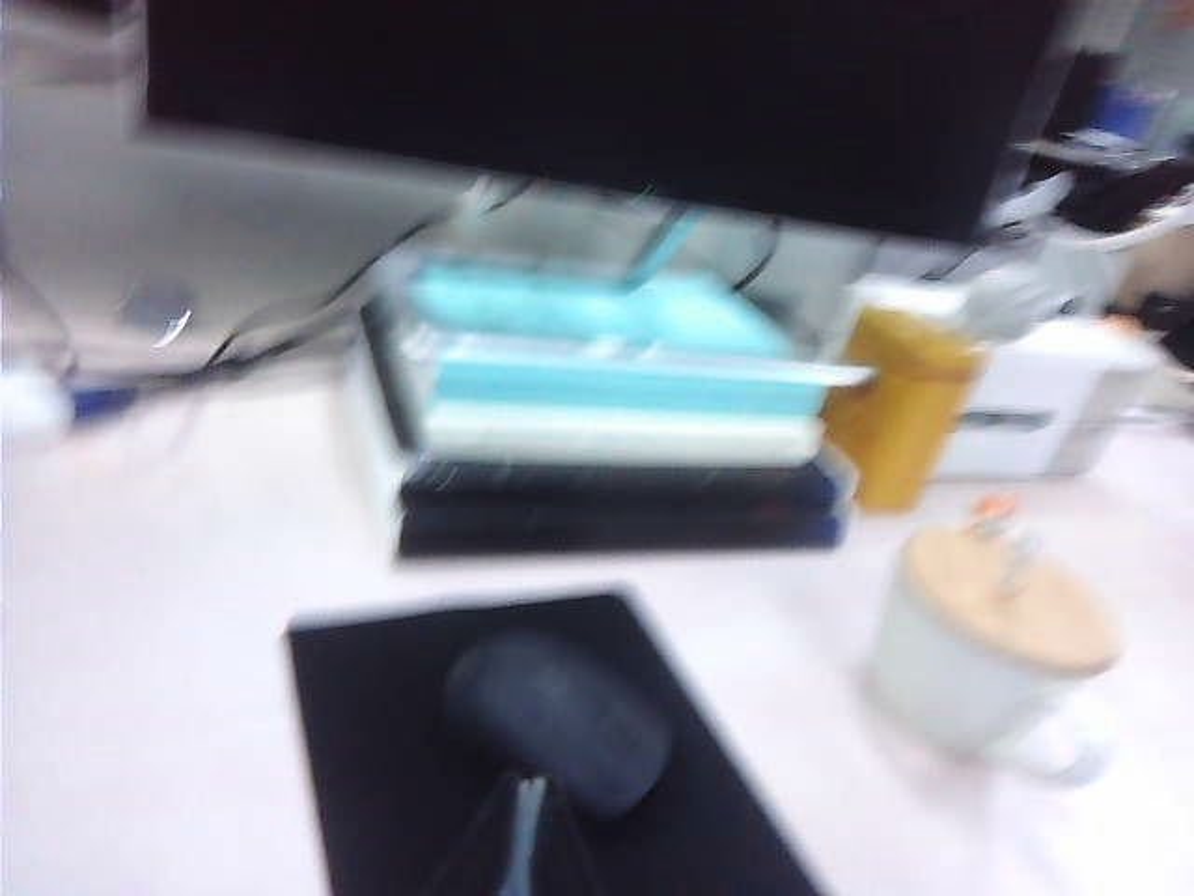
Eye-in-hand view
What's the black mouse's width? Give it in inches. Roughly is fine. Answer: 2
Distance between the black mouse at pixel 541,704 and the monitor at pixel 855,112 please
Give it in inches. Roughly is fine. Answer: 16
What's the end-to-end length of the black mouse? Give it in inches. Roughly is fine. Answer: 4
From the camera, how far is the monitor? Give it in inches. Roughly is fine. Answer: 20
